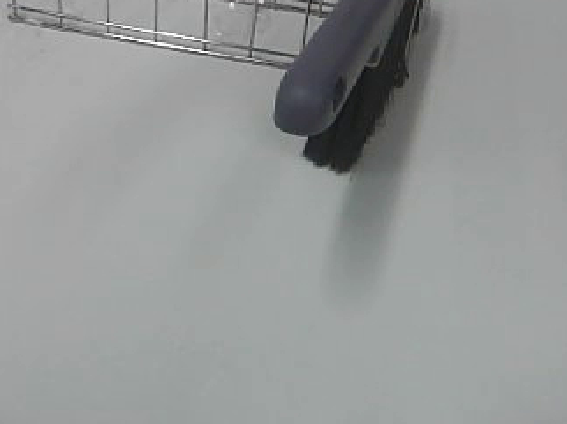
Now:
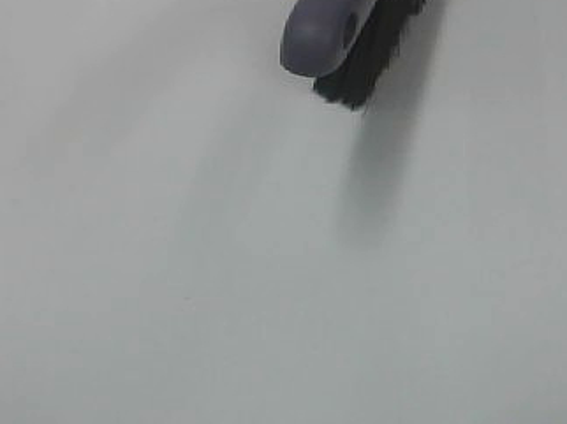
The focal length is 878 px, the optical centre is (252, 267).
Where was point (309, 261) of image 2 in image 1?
[299, 315]
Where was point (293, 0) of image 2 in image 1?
[283, 72]
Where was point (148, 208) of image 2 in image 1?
[144, 264]
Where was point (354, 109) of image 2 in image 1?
[342, 173]
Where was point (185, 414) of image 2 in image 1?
out of view
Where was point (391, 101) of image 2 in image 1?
[377, 165]
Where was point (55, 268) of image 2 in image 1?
[52, 320]
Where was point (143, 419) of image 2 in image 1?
out of view
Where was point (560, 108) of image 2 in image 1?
[538, 174]
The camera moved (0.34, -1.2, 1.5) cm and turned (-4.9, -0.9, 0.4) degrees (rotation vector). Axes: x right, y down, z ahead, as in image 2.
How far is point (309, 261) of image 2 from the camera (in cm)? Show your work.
In image 1: (299, 315)
Lens distortion: small
With the camera's turn undone = (299, 315) rotated by (4.9, 0.9, -0.4) degrees = (313, 239)
Parallax in y = 239 - 261 = -22 px
Pixels from centre = 239 - 267 = -28 px
Depth = (focal length × move down - pixels from centre × move ahead) / parallax = (878 × (-1.2) - (-28) × 1.5) / (-22) = (-1053.6 - (-42)) / (-22) = -1011.6 / (-22) = 46.0 cm
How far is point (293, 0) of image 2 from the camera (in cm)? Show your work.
In image 1: (283, 72)
Lens distortion: small
With the camera's turn undone = (283, 72) rotated by (4.9, 0.9, -0.4) degrees = (296, -9)
Parallax in y = -9 - 0 = -9 px, too small to triangulate
Depth by eye ≈ 61.3 cm
